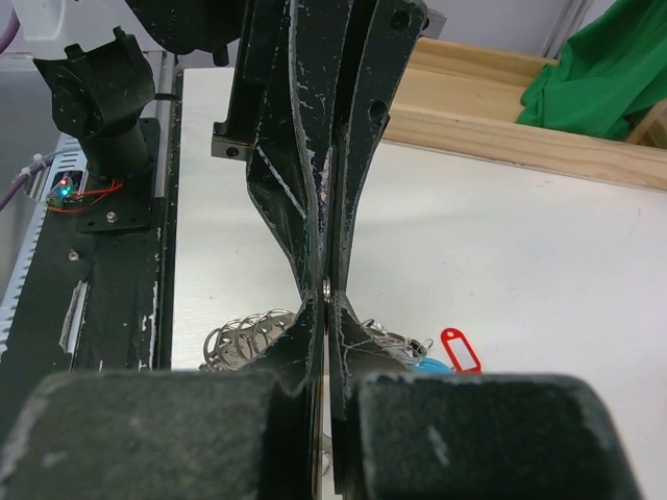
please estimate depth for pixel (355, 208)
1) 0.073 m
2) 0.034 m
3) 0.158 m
3) 0.158 m

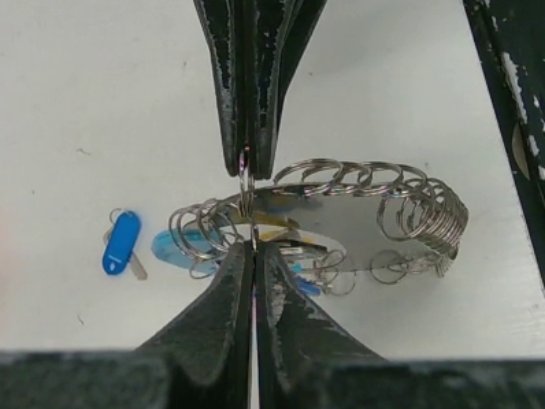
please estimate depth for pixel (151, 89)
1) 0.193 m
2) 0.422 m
2) 0.422 m

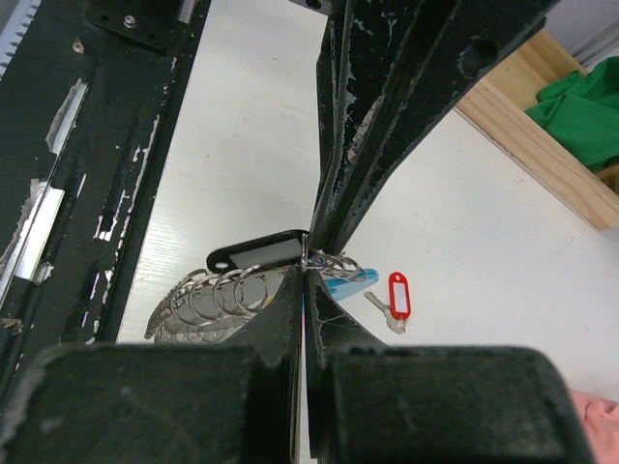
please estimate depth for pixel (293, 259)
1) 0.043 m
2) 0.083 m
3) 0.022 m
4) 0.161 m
4) 0.161 m

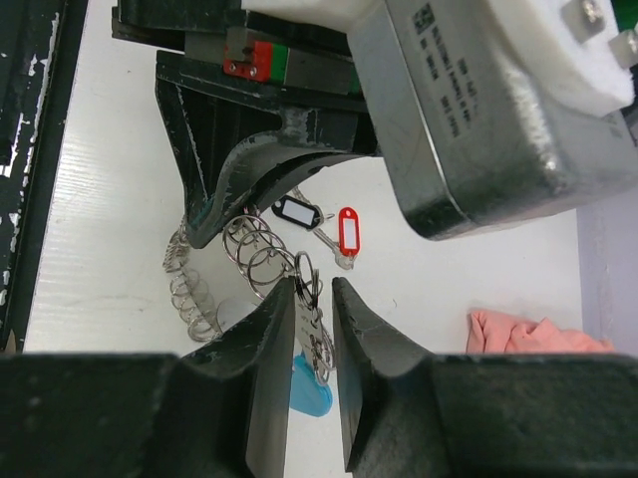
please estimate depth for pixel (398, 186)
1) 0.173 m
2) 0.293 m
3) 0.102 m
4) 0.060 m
4) 0.060 m

